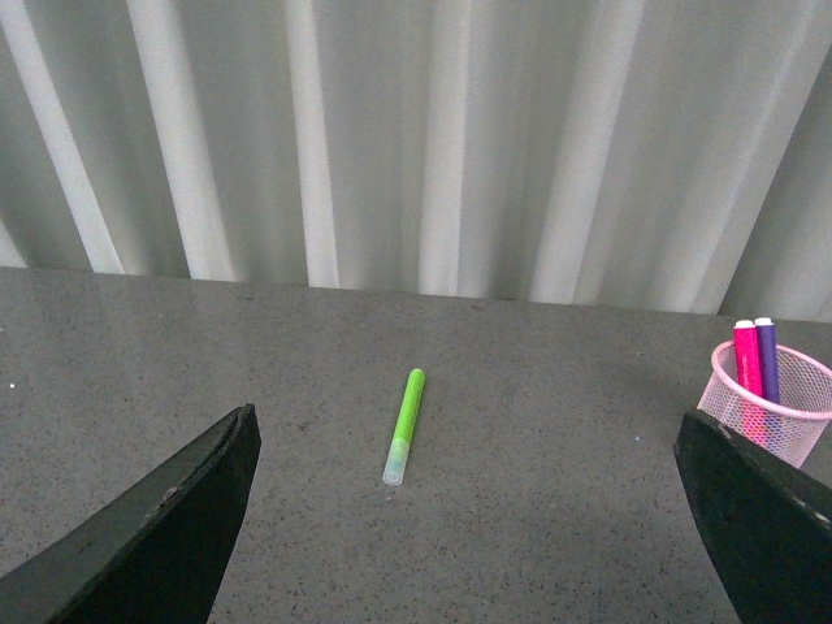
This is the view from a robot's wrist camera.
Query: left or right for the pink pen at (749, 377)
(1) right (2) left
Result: 1
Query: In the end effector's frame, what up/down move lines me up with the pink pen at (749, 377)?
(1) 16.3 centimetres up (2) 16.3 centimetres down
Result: 2
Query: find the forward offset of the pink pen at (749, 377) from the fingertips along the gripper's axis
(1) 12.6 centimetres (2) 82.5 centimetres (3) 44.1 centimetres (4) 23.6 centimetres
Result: 4
